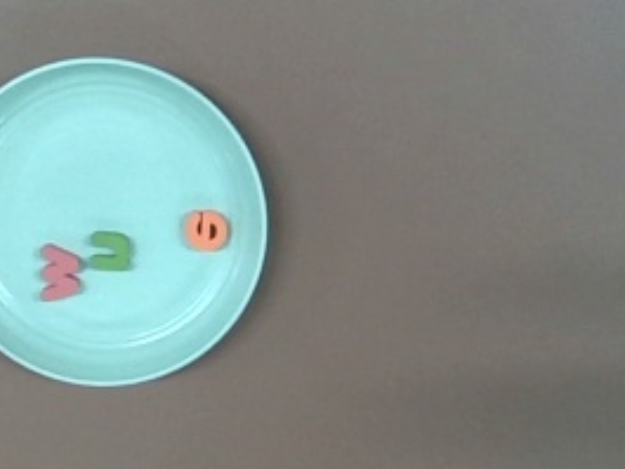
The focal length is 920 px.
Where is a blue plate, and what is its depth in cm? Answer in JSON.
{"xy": [86, 147], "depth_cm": 55.2}
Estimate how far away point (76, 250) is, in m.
0.567
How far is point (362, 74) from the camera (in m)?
0.545
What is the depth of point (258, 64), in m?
0.546
